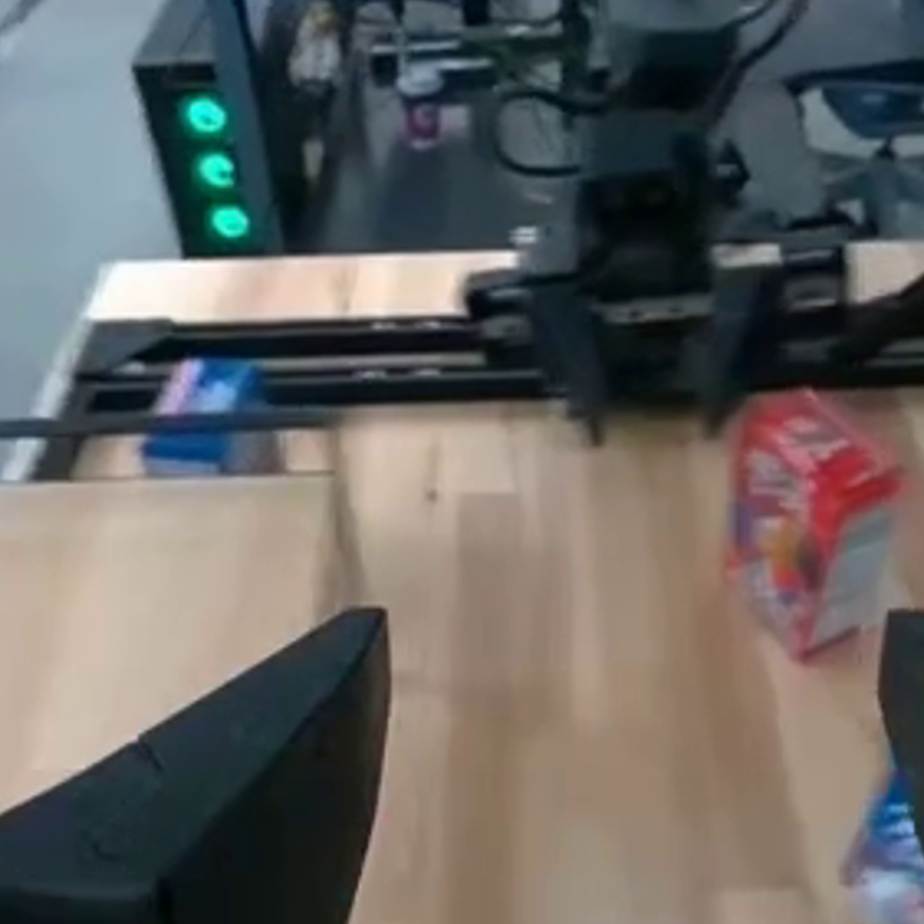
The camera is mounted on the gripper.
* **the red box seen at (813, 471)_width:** 8 cm
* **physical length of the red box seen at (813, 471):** 13 cm
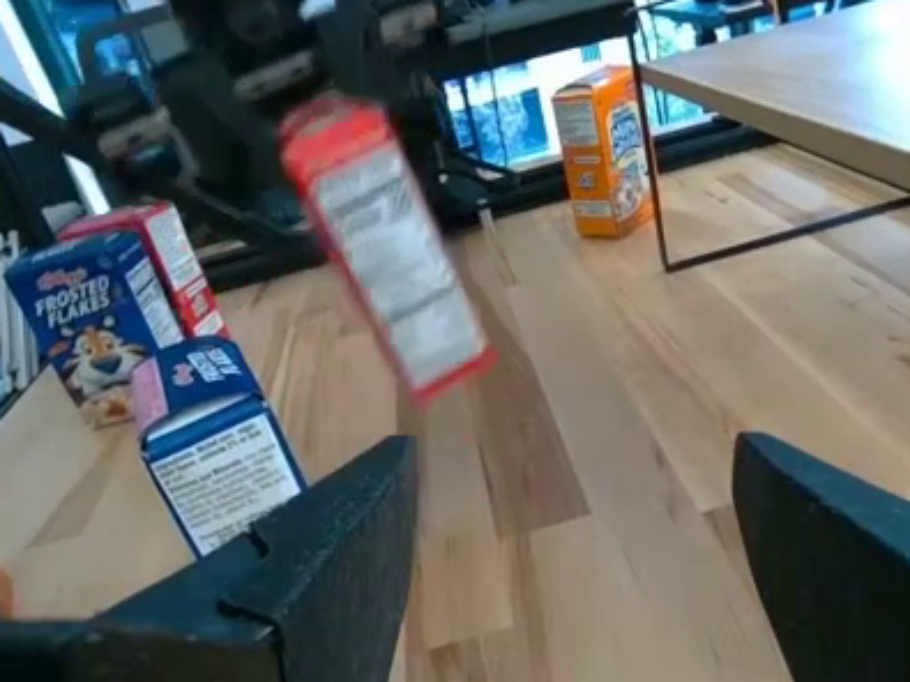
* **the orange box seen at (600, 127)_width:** 7 cm
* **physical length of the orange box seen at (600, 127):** 13 cm
